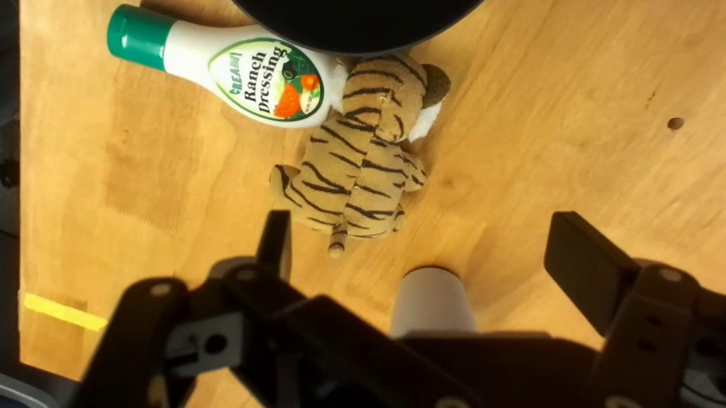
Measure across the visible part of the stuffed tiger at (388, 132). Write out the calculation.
True span ~ 12.3 cm
Endpoints: (312, 227), (440, 69)
Apparent span = sqrt((440 - 312)**2 + (227 - 69)**2) = 203 px
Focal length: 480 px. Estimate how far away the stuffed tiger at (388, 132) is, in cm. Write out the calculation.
Depth = focal length * true span / apparent span = 480 * 12.3 / 203 = 29.1 cm
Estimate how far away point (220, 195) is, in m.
0.40
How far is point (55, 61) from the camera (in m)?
0.35
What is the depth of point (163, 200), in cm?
40.9
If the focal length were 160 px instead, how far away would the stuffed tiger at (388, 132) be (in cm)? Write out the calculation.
Depth = focal length * true span / apparent span = 160 * 12.3 / 203 = 9.7 cm
